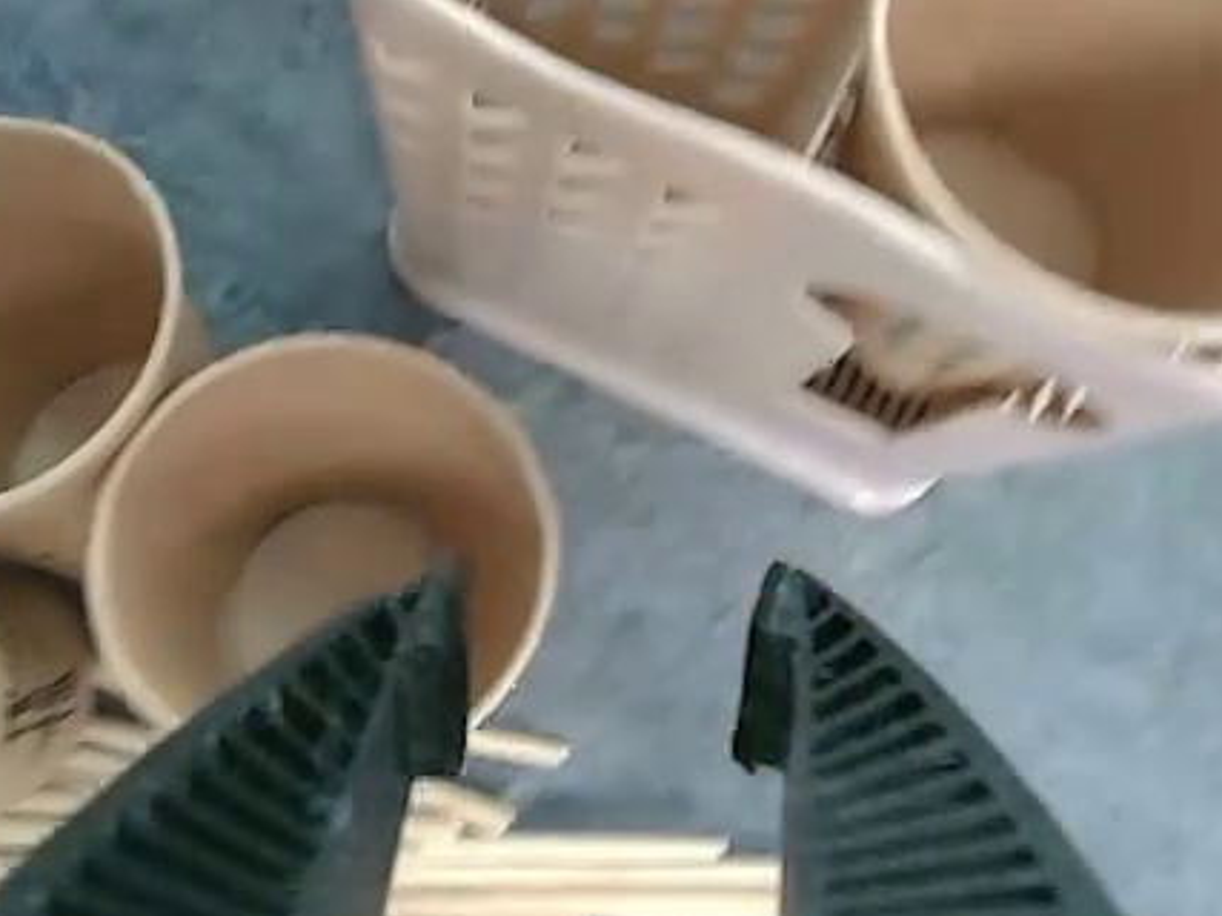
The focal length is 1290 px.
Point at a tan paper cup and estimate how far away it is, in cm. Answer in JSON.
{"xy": [304, 470], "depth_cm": 27.4}
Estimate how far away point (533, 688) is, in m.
0.29
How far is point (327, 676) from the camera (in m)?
0.11
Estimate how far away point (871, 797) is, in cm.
9.6
